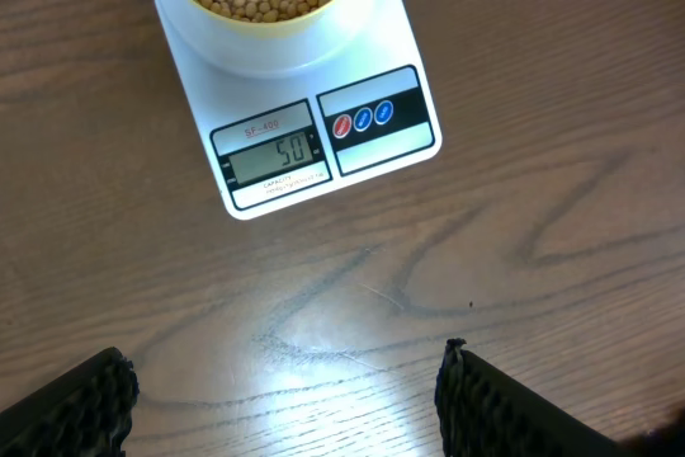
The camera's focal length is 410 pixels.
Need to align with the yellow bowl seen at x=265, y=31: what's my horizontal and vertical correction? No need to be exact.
Left by 1cm and up by 7cm.
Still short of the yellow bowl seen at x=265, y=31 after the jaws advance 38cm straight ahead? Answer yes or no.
No.
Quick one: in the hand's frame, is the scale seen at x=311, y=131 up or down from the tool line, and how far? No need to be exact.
Up by 1cm.
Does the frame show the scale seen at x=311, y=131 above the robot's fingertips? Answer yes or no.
Yes.
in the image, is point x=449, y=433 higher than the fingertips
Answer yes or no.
No.
